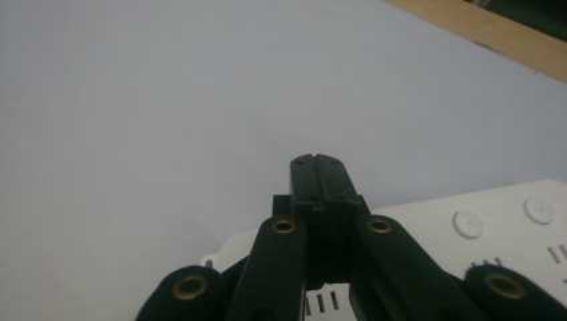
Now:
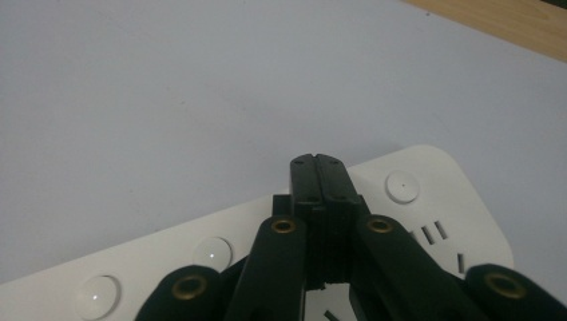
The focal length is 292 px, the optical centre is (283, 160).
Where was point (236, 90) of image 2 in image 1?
[373, 116]
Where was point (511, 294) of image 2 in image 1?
on the gripper
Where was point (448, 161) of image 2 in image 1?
out of view
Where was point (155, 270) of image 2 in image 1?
hidden
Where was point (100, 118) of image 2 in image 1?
[267, 124]
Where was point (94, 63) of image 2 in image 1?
[259, 80]
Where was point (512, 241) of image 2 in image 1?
out of view
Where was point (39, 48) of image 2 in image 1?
[217, 65]
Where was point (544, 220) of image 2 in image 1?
out of view
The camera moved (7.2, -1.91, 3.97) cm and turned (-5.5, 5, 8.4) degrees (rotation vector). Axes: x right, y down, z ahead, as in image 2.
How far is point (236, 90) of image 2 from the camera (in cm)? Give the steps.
Match in image 1: (373, 116)
Lens distortion: small
With the camera's turn undone = (373, 116) rotated by (5.5, -5, -8.4) degrees = (338, 77)
Disparity in x = 338 - 236 = 102 px
Pixels from centre = 338 - 283 = 55 px
Depth = (focal length * move right - pixels from centre * move ahead) / disparity = (292 * 7.2 - 55 * 3.97) / 102 = (2102.4 - 218.35) / 102 = 1884.05 / 102 = 18.5 cm
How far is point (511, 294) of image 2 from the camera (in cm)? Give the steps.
Match in image 1: it moves with the camera, so can't triangulate
Depth by eye ~ 5.2 cm
